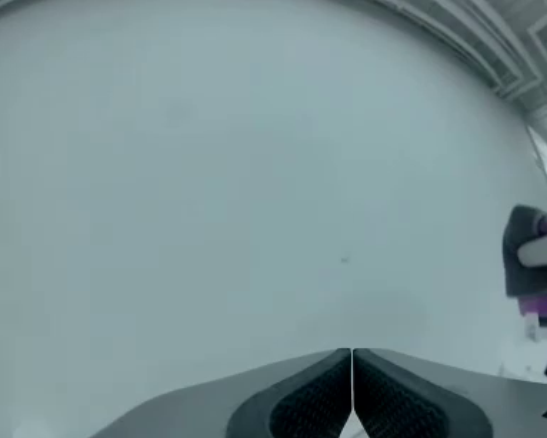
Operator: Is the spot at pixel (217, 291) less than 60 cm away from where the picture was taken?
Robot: Yes
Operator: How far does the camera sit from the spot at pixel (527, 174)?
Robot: 86.7 cm
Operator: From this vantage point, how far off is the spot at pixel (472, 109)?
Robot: 88.5 cm
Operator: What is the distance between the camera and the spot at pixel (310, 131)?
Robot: 56.8 cm
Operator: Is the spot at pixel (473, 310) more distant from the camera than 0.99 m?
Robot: No
